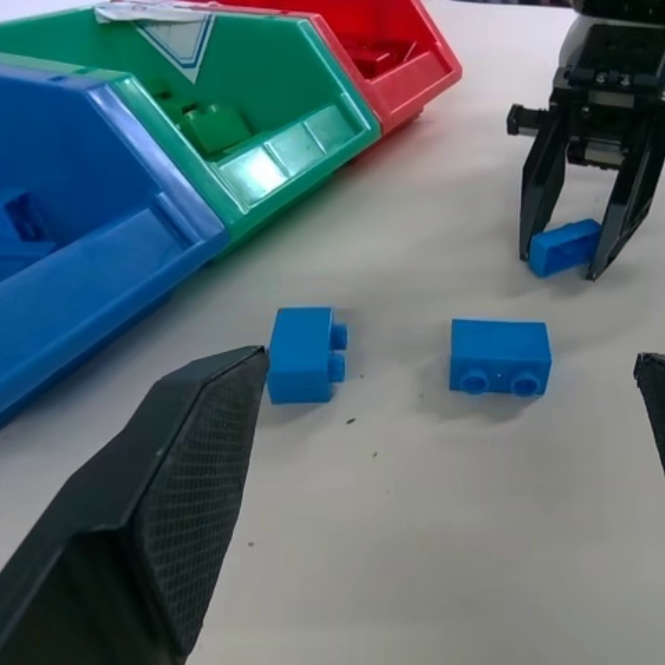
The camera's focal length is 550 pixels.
From the viewpoint of this photo, the small blue block at pixel (x=500, y=356) is 7 inches away.
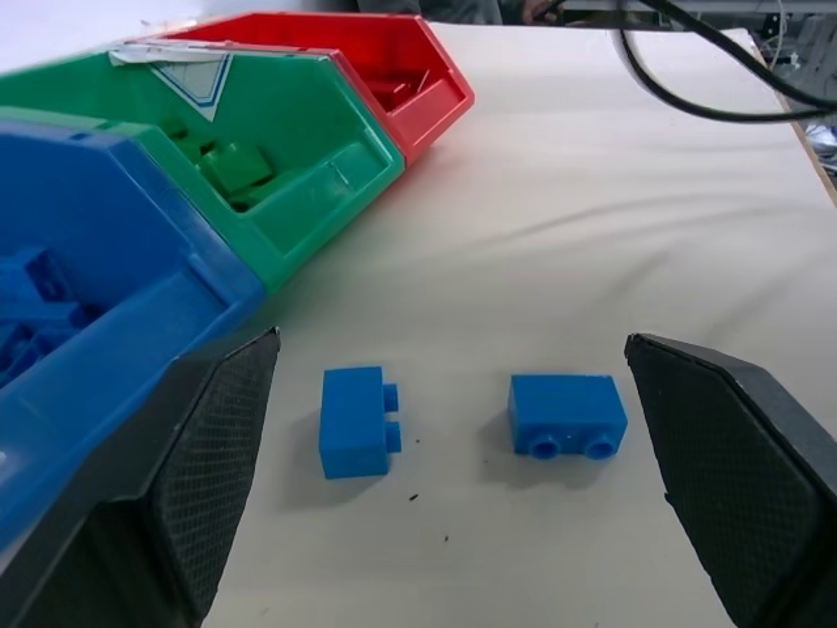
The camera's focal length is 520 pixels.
From the viewpoint of this photo, the small blue block at pixel (x=559, y=412) is 6 inches away.
